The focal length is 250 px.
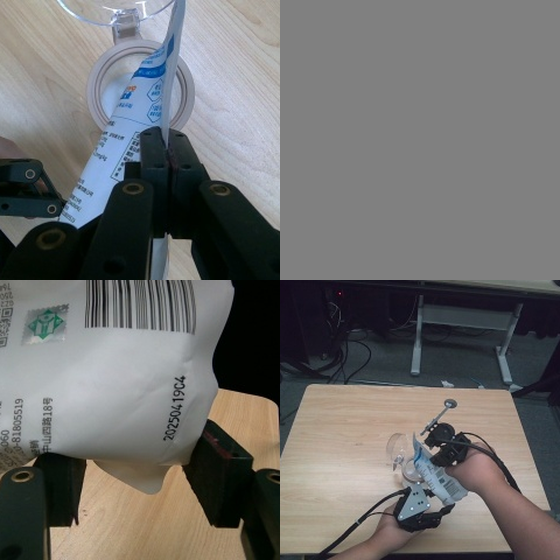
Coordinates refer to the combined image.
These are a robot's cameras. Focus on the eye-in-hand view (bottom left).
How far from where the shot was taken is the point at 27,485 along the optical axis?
0.185 ft

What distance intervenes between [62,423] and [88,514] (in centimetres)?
15.6

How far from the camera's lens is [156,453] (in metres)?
0.079

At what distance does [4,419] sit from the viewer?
67mm

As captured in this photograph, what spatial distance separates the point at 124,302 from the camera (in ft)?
0.230

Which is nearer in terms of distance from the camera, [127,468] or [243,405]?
[127,468]

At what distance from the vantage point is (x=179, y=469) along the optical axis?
25.4 centimetres

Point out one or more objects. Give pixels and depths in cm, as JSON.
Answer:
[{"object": "white printed pouch", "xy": [39, 378], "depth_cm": 6.8}]

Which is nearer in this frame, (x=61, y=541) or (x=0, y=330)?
(x=0, y=330)

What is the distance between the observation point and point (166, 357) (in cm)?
6.9

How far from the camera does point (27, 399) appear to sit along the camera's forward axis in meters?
0.067

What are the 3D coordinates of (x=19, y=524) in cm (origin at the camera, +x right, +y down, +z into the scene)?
(-2.3, 2.0, 4.7)

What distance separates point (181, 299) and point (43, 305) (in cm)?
4.1

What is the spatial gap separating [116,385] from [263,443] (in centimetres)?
27.4

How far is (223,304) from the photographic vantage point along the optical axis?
7.3 centimetres

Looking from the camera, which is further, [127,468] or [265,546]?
[127,468]

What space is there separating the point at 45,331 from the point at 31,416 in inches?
1.01

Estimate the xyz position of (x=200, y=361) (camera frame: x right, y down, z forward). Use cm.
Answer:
(1.7, -1.7, 7.4)
